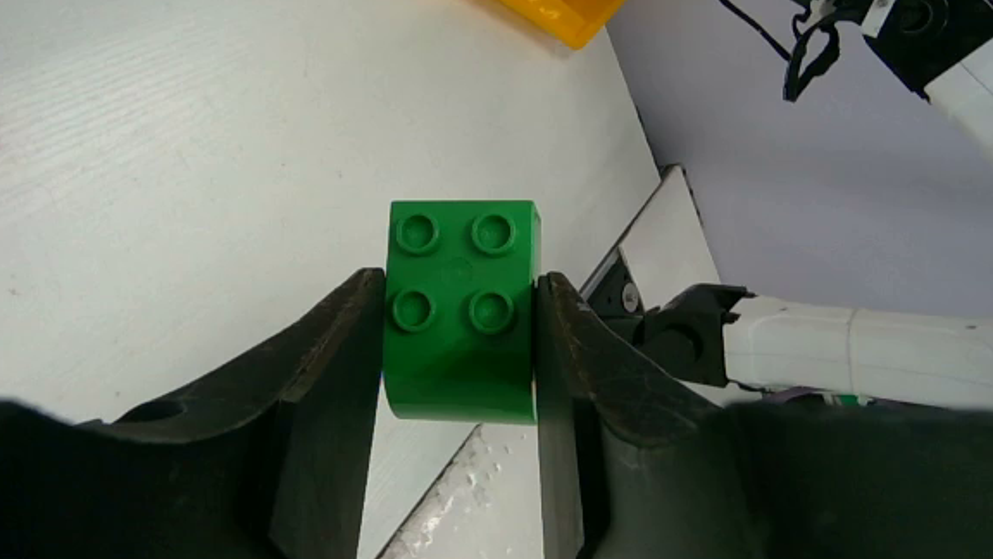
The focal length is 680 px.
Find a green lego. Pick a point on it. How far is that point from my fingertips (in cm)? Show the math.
Where the fingertips would meet: pixel (454, 285), depth ~ 14.9 cm
Green lego: pixel (461, 257), depth ~ 13.8 cm
Ahead = object depth - fingertip depth = 13.8 - 14.9 = -1.1 cm
Right of the fingertips ~ 0.2 cm
Down from the fingertips ~ -0.7 cm
Total distance = sqrt(ahead**2 + right**2 + down**2) = sqrt((-1.1)**2 + 0.2**2 + (-0.7)**2) = 1.3 cm
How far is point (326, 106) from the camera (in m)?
0.439
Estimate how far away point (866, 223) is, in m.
0.739
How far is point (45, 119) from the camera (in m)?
0.315
